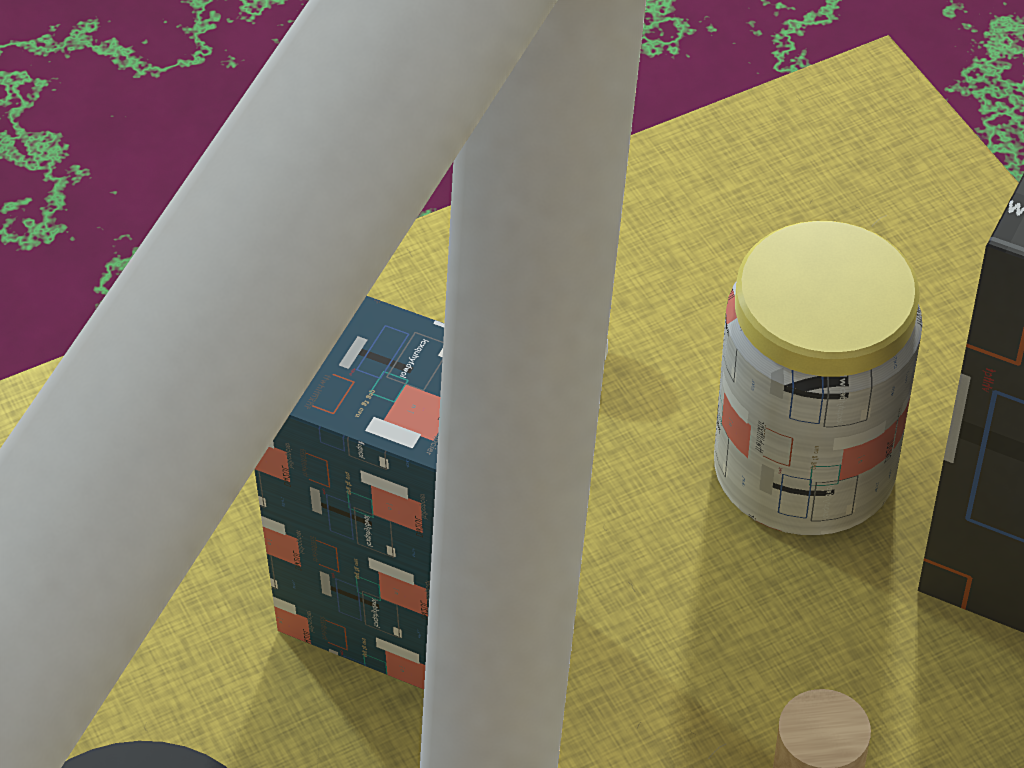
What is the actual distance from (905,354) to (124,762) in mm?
354

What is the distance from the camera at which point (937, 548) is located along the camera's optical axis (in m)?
1.087

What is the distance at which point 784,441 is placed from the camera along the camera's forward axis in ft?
3.546

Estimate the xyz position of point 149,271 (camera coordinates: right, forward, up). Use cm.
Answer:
(-6.5, 47.0, 2.0)

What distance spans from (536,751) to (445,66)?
11.21 inches

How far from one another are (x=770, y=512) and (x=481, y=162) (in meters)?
0.565

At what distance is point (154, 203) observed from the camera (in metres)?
2.204

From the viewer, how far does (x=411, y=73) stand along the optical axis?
0.484m

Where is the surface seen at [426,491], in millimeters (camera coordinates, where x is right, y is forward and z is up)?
(-32, 973, -40)

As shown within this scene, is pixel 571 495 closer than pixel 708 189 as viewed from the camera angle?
Yes

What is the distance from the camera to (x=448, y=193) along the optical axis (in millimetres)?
2208

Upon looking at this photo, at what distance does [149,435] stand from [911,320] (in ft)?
2.088

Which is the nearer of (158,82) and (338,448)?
(338,448)

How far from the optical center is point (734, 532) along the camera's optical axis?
44.72 inches

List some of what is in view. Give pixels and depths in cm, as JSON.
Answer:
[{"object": "jar", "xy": [816, 377], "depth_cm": 105.0}]

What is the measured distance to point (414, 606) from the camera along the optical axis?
103.9 cm

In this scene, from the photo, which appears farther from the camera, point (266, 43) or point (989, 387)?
point (266, 43)

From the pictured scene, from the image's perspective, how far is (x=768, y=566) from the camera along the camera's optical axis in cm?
112.5
